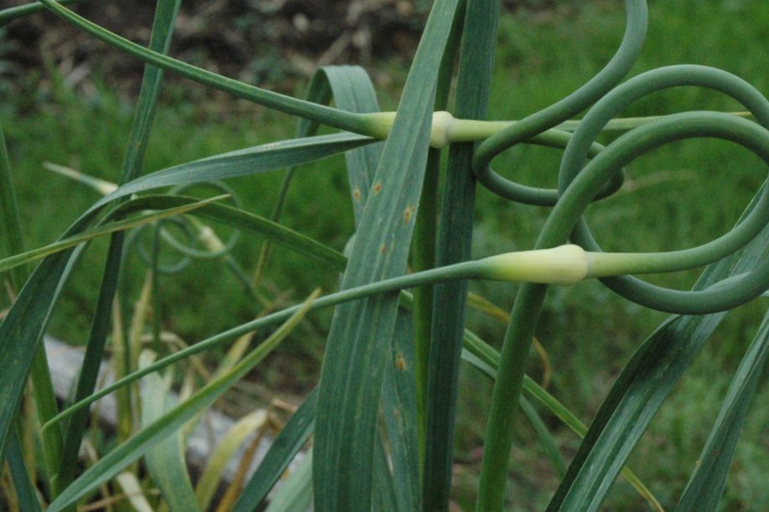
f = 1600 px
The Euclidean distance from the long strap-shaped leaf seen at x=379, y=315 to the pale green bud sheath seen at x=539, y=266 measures 2.4 inches.
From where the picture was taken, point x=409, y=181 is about 22.6 inches away.
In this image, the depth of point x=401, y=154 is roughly 22.6 inches.
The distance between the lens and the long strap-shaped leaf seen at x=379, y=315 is 22.7 inches.
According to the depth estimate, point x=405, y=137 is 22.7 inches from the camera.
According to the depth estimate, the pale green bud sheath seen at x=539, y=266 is 22.3 inches from the camera.
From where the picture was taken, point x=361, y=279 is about 22.5 inches away.
